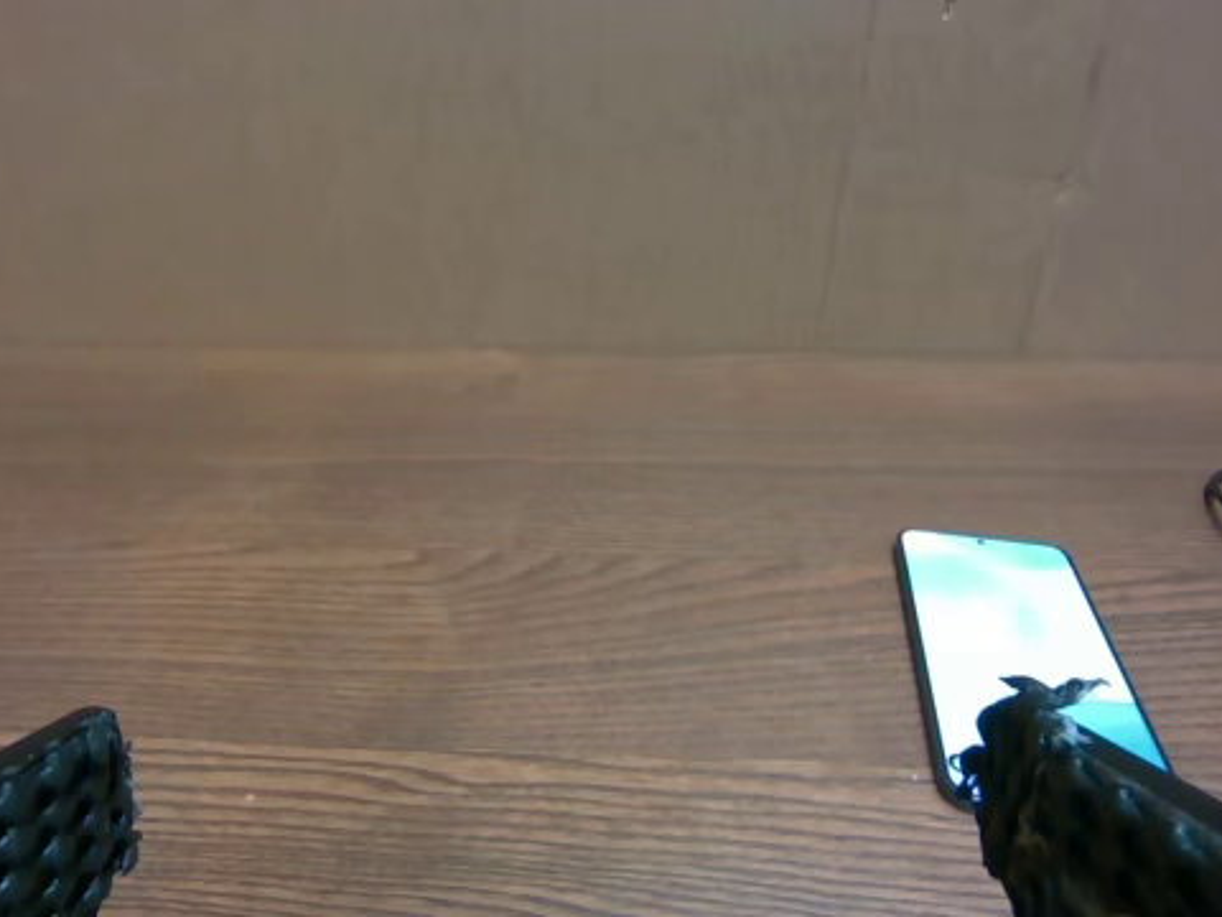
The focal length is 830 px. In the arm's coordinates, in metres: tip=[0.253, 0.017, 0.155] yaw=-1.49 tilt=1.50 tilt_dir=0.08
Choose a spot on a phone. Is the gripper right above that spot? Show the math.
Phone: pixel (996, 597)
Spot straight below the gripper: below the image
Offset right in the image ≈ 0.203 m
Offset up in the image ≈ 0.214 m
Image right, in the arm's axes = (cos(yaw), sin(yaw)) = (cos(-1.49), sin(-1.49)) = (0.081, -0.997)
Image up, in the arm's axes = (-sin(yaw), cos(yaw)) = (0.997, 0.081)
Move = offset right × image right + offset up × image up = 0.203 × (0.081, -0.997) + 0.214 × (0.997, 0.081) = (0.230, -0.185) m
Goal = tip + move = (0.253, 0.017) + (0.230, -0.185) = (0.483, -0.168) m
Distance to move = √(0.230² + (-0.185)²) = 0.295 m
Lined up (within 0.02 m)? 0.295 ≥ 0.02, so no
